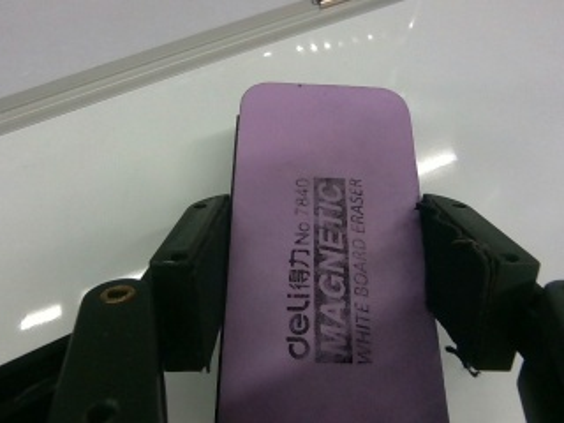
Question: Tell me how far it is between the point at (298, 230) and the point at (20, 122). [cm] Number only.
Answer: 13.3

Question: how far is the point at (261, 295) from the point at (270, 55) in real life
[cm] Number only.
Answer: 11.9

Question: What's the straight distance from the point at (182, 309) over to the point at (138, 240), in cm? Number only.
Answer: 7.3

